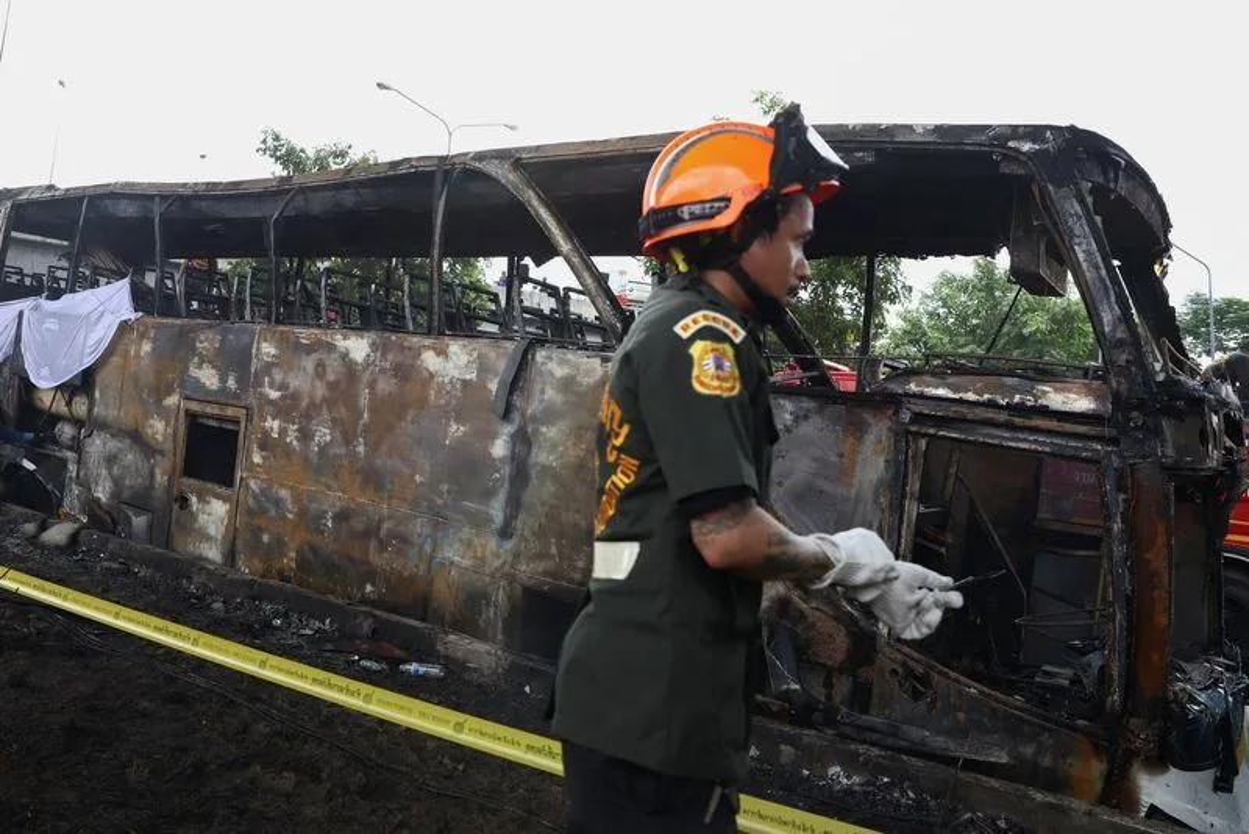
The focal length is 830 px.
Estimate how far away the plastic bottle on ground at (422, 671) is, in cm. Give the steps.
Edge pixels: (398, 667), (446, 672)
Real size ≈ 30.0 cm
Size in the image = √((446 − 398)² + (672 − 667)²) = 48 px
Depth = focal length × real size ÷ size in the image = 830 × 30.0 ÷ 48 = 518.8 cm
